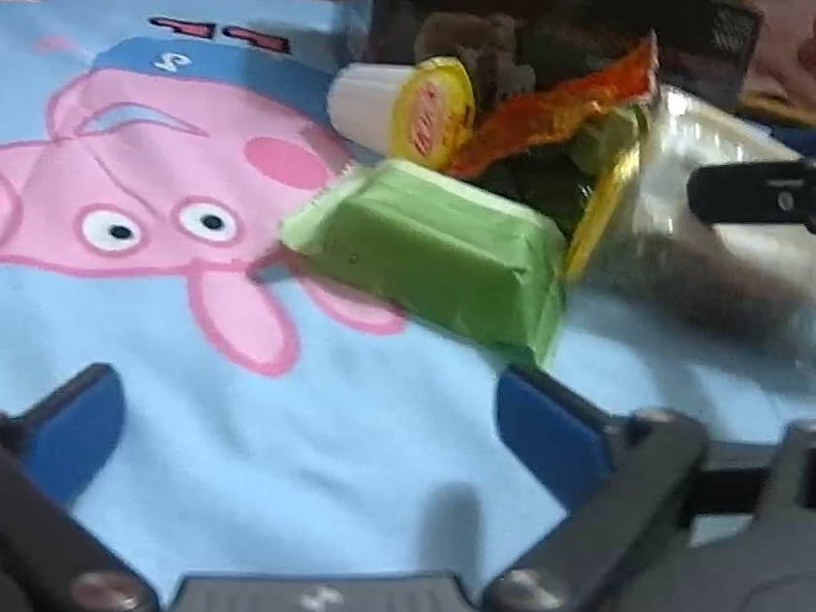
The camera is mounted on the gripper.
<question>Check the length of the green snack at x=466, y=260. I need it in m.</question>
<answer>around 0.079 metres</answer>
